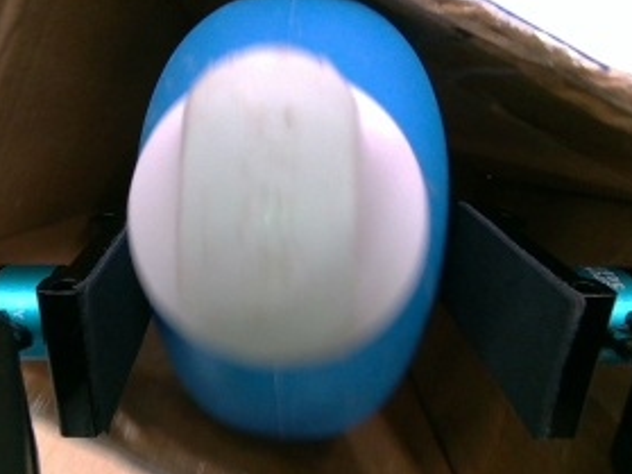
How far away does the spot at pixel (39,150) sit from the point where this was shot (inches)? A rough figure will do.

5 inches

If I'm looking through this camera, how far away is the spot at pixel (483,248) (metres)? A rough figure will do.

0.09 metres

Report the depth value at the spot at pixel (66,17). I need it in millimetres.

109 millimetres

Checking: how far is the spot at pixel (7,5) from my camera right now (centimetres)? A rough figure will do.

9 centimetres

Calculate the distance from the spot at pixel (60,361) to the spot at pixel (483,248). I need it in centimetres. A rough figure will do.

7 centimetres

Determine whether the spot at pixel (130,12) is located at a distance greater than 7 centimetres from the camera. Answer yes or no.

yes

